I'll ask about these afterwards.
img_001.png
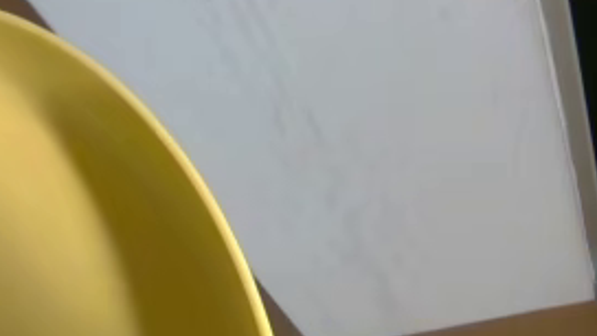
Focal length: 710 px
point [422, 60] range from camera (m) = 0.606
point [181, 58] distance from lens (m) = 0.603
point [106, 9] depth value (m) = 0.570
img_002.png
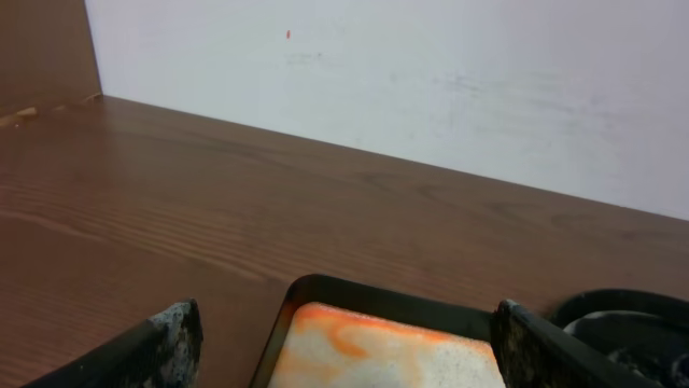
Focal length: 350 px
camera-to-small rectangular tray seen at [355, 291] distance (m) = 0.303
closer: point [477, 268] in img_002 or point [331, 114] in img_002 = point [477, 268] in img_002
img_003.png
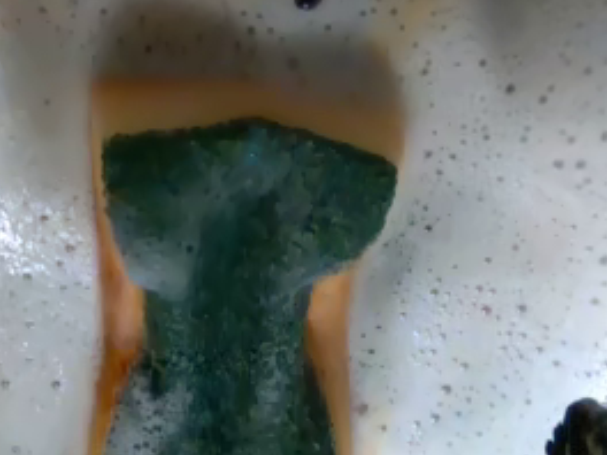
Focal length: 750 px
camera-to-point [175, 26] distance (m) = 0.130
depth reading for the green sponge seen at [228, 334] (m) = 0.134
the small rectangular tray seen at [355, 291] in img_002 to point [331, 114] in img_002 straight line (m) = 0.365
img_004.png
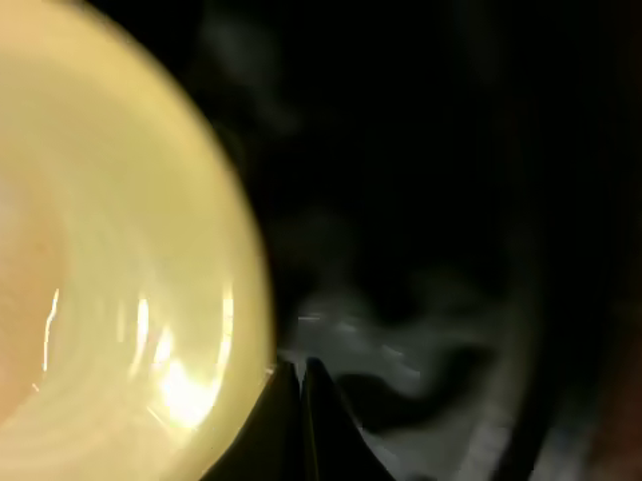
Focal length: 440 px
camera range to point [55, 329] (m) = 0.125
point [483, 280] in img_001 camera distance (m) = 0.820
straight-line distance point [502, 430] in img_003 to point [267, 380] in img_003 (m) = 0.066
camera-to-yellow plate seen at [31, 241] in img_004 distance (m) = 0.123
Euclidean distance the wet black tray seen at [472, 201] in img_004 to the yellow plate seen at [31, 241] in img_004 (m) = 0.131
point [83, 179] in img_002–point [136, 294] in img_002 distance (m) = 0.209
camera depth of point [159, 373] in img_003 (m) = 0.137
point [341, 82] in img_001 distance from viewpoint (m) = 0.620
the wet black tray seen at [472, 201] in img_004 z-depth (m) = 0.130
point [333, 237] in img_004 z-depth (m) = 0.131
